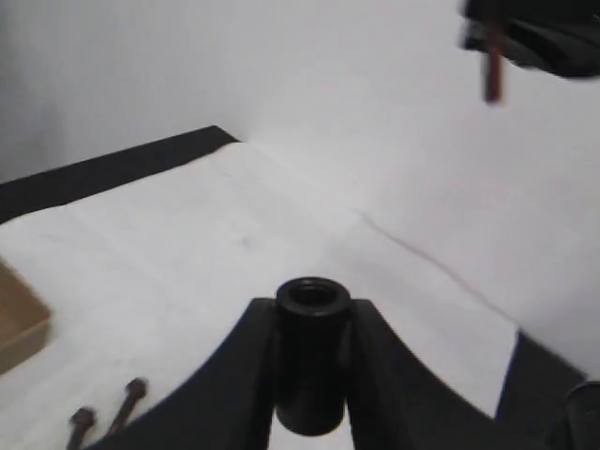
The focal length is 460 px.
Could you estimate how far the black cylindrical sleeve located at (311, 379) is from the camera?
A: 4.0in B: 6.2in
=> A
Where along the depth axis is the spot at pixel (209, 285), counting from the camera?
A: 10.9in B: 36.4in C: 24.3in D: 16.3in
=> C
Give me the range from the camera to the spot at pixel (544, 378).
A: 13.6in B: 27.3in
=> B
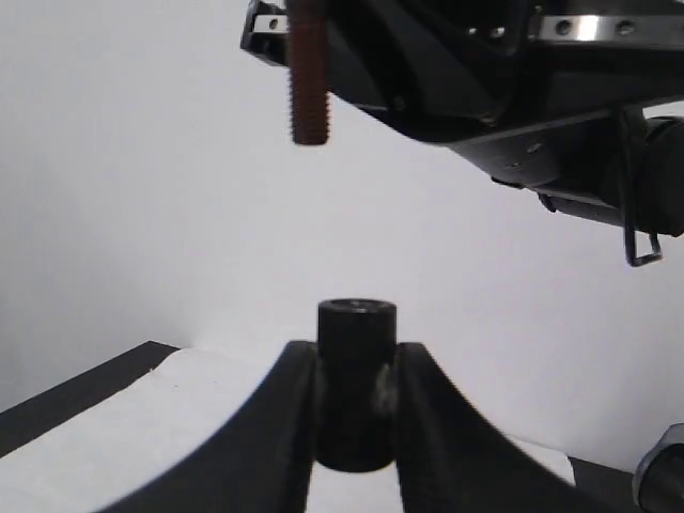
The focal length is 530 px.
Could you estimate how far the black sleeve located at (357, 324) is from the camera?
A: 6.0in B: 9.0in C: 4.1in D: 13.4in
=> C
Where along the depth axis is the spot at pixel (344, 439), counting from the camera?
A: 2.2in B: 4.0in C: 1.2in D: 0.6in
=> B
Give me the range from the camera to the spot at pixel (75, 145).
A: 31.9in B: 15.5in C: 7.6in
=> A
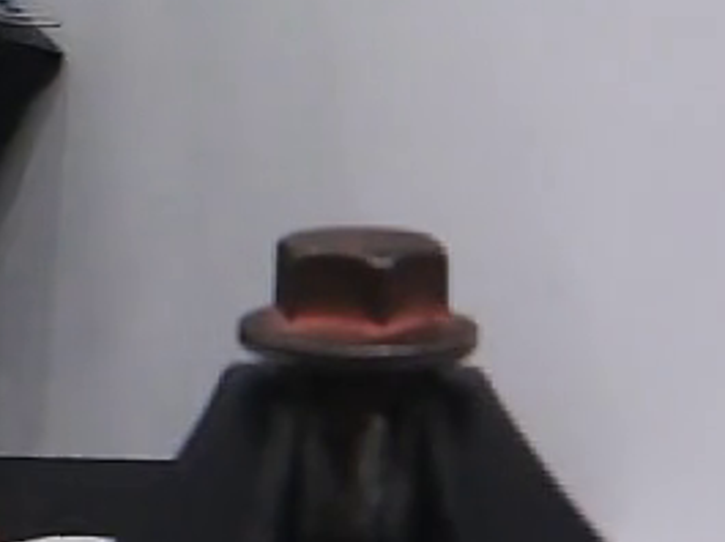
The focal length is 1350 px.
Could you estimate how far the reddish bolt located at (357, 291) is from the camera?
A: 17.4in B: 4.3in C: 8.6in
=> B
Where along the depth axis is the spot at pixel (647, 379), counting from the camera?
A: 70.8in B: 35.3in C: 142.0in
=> B
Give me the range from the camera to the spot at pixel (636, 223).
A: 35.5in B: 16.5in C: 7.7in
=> A
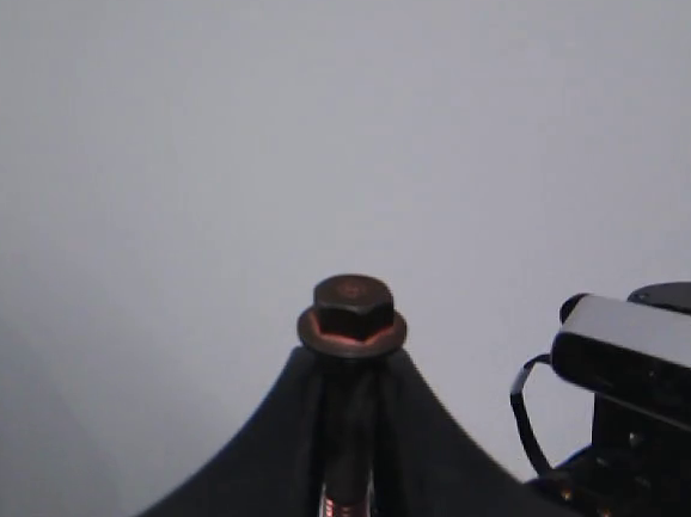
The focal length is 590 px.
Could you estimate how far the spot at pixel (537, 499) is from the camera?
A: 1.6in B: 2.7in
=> B
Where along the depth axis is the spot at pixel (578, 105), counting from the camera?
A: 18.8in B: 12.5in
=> A
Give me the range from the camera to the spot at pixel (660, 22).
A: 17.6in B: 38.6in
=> A
